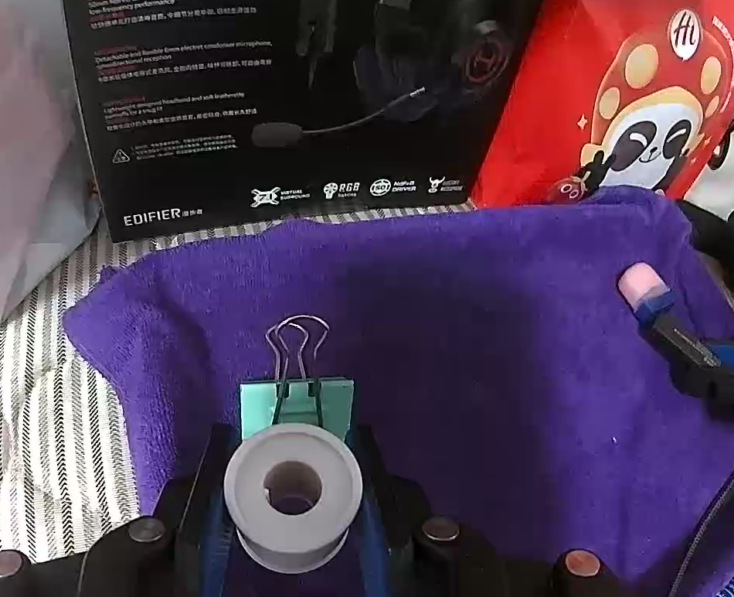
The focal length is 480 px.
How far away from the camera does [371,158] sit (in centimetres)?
23.5

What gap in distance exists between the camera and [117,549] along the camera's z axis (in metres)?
0.064

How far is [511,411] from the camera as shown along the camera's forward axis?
202 millimetres

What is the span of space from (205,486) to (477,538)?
55 millimetres

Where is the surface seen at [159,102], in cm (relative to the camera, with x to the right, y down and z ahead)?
(-8.1, -8.1, 16.7)

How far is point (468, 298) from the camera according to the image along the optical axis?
0.763ft

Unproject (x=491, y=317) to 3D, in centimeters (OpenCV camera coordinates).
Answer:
(6.2, 0.9, 23.0)

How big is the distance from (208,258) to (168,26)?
9.3 centimetres

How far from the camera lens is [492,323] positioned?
229 millimetres

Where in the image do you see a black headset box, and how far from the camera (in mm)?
(299, 14), 160 mm

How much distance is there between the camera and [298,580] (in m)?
0.142

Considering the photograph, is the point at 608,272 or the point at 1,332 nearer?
the point at 1,332

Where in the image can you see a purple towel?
[491,323]

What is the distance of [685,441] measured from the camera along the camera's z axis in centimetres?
21.3

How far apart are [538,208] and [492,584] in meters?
0.213

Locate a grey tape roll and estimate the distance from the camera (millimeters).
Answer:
[293,497], 99 millimeters

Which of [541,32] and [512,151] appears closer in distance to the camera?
[541,32]

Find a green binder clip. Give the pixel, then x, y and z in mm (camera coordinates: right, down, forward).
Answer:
(297, 400), at (-24, 37, 165)

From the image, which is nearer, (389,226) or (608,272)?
(389,226)

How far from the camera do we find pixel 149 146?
18.1cm

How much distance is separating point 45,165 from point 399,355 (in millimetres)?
176
